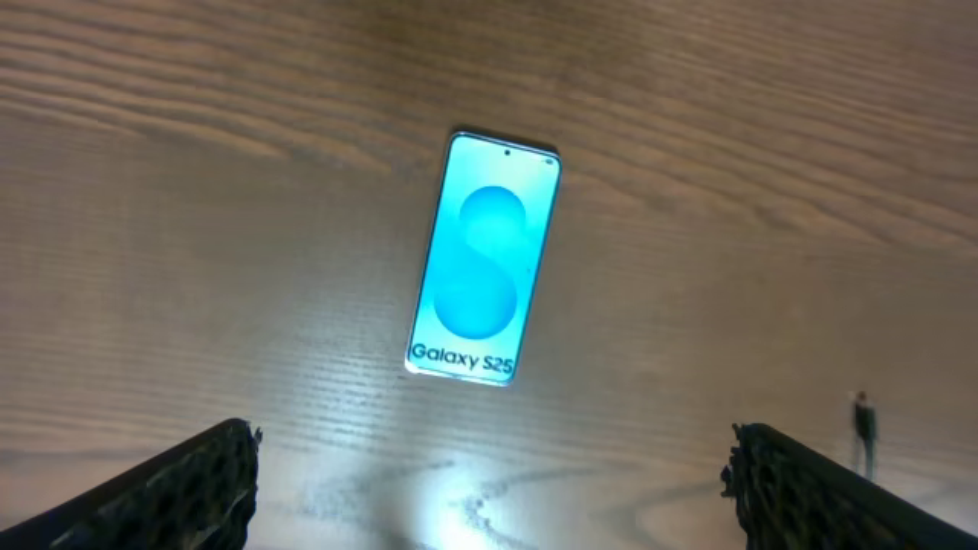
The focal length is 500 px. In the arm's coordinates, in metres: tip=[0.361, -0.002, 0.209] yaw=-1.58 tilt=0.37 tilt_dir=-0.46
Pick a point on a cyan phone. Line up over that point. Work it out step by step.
Cyan phone: at (500, 176)
Going straight down, the gripper lands at: (433, 287)
Gap right in the image ≈ 0.039 m
Gap up in the image ≈ 0.066 m
Image right, in the arm's axes = (cos(yaw), sin(yaw)) = (cos(-1.58), sin(-1.58)) = (-0.009, -1.000)
Image up, in the arm's axes = (-sin(yaw), cos(yaw)) = (1.000, -0.009)
Move = gap right * image right + gap up * image up = 0.039 * (-0.009, -1.000) + 0.066 * (1.000, -0.009) = (0.066, -0.040) m
Target = tip + move = (0.361, -0.002) + (0.066, -0.040) = (0.427, -0.042) m
Distance to move = sqrt(0.066^2 + (-0.040)^2) = 0.077 m
Lined up to begin with (within 0.02 m)? 0.077 >= 0.02, so no
